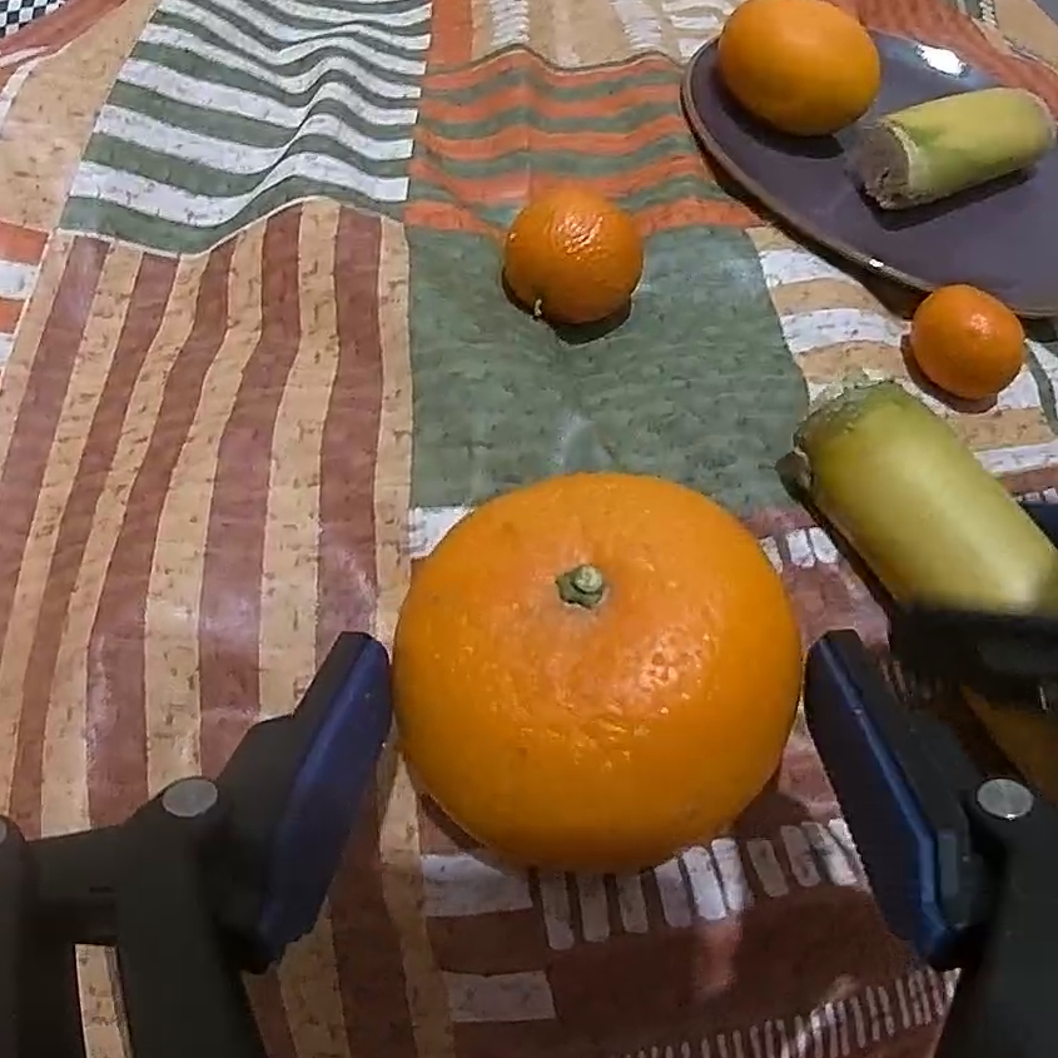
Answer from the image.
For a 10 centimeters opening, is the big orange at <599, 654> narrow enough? Yes
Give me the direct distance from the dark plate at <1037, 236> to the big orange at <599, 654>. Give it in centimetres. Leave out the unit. 26.6
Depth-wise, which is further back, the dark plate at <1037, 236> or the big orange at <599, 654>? dark plate
